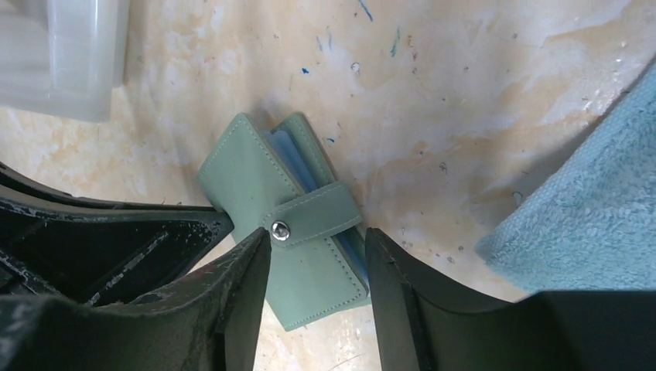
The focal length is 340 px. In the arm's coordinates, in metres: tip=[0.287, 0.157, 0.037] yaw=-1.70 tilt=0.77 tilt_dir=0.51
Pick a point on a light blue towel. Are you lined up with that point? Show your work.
Light blue towel: pixel (575, 241)
Going straight down, the gripper lands at: (322, 231)
Error right in the image ~ 0.090 m
Error up in the image ~ 0.019 m, after correcting for the viewing angle (in raw pixels, the point is below the landing spot)
Image right, in the arm's axes = (cos(yaw), sin(yaw)) = (cos(-1.70), sin(-1.70)) = (-0.129, -0.992)
Image up, in the arm's axes = (-sin(yaw), cos(yaw)) = (0.992, -0.129)
Move = error right * image right + error up * image up = 0.090 * (-0.129, -0.992) + 0.019 * (0.992, -0.129) = (0.007, -0.092) m
Goal = tip + move = (0.287, 0.157) + (0.007, -0.092) = (0.294, 0.065) m
Distance to move = sqrt(0.007**2 + (-0.092)**2) = 0.092 m
Lined up (within 0.02 m)? 0.092 >= 0.02, so no
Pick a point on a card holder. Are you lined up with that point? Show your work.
Card holder: pixel (267, 181)
Going straight down, the gripper lands at: (322, 231)
Error right in the image ~ -0.033 m
Error up in the image ~ 0.019 m
Image right, in the arm's axes = (cos(yaw), sin(yaw)) = (cos(-1.70), sin(-1.70)) = (-0.129, -0.992)
Image up, in the arm's axes = (-sin(yaw), cos(yaw)) = (0.992, -0.129)
Move = error right * image right + error up * image up = -0.033 * (-0.129, -0.992) + 0.019 * (0.992, -0.129) = (0.023, 0.030) m
Goal = tip + move = (0.287, 0.157) + (0.023, 0.030) = (0.310, 0.187) m
Distance to move = sqrt(0.023**2 + 0.030**2) = 0.038 m
Lined up (within 0.02 m)? 0.038 >= 0.02, so no
